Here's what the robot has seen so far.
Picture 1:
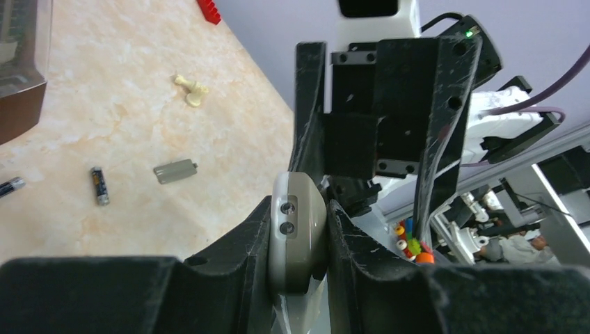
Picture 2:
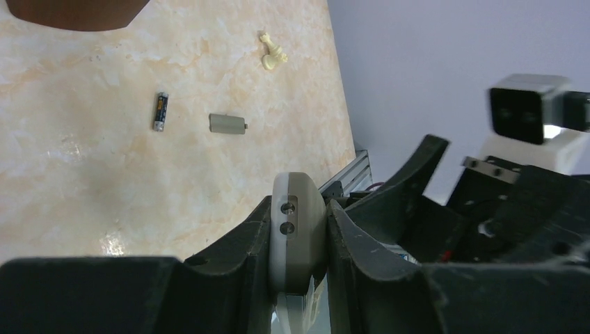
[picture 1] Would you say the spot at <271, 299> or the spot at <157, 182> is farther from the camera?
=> The spot at <157, 182>.
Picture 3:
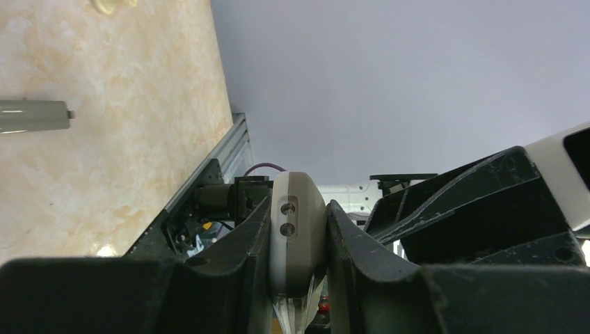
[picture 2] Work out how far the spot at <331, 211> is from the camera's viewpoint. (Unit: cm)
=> 12.2 centimetres.
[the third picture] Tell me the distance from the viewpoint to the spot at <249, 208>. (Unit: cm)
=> 44.2 centimetres.
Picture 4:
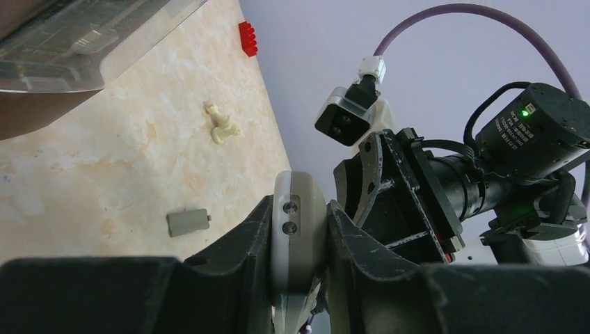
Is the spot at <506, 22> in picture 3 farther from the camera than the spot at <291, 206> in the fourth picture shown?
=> Yep.
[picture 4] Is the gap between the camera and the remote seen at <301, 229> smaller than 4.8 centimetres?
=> Nope.
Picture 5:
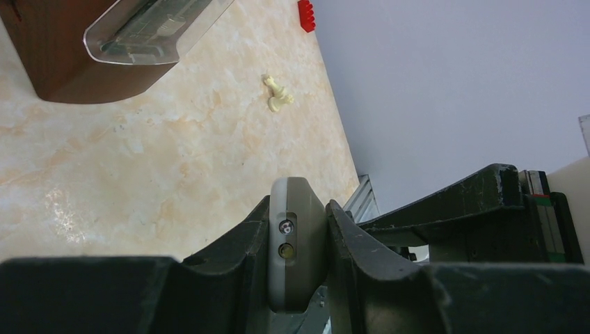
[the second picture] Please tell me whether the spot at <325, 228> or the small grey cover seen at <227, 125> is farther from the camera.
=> The small grey cover seen at <227, 125>.
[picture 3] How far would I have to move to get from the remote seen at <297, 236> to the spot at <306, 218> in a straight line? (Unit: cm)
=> 0.8 centimetres.
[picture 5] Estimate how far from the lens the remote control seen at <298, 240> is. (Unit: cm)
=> 10.4 centimetres.
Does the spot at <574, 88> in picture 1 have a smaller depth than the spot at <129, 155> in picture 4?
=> Nope.
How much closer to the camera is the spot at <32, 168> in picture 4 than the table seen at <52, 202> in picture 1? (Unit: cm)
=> 8.5 centimetres.
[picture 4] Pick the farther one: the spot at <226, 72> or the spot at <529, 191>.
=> The spot at <226, 72>.
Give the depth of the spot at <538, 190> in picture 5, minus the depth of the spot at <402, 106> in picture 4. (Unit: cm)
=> -56.7 centimetres.
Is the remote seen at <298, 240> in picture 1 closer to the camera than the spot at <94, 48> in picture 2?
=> Yep.
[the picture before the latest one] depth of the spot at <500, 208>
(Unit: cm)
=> 27.6 centimetres.
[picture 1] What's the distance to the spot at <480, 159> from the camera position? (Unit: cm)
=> 49.5 centimetres.
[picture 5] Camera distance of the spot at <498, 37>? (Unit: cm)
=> 62.8 centimetres.
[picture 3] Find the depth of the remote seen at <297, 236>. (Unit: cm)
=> 10.4 centimetres.
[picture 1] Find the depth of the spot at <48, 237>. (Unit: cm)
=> 26.6 centimetres.
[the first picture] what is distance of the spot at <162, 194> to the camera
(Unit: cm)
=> 37.5 centimetres.
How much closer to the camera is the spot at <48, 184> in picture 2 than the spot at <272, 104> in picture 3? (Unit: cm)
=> 48.4 centimetres.
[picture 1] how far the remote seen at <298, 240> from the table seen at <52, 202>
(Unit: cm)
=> 29.3 centimetres.
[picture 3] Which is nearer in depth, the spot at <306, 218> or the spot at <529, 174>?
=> The spot at <306, 218>.
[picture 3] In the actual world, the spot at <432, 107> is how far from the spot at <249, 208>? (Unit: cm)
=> 48.5 centimetres.
